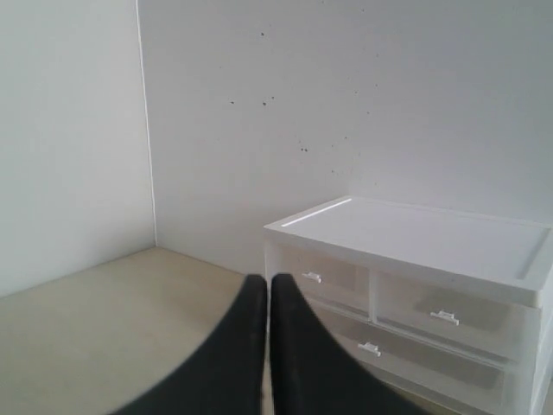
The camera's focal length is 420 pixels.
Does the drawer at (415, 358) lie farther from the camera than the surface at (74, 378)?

No.

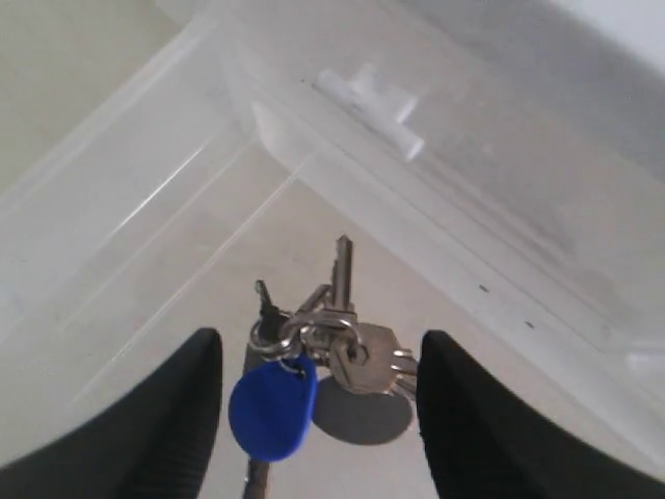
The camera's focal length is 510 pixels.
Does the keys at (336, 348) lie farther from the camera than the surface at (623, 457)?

No.

